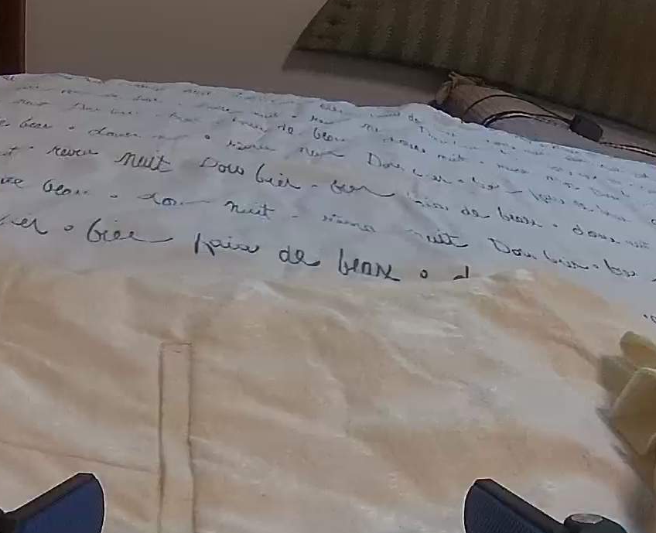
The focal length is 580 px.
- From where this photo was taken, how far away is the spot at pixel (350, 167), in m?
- 0.504m
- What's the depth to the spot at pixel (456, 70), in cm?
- 146.6cm
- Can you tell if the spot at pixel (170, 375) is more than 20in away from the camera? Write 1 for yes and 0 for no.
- 0
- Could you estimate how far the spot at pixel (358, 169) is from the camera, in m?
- 0.502m
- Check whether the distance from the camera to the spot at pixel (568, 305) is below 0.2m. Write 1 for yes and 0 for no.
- 0
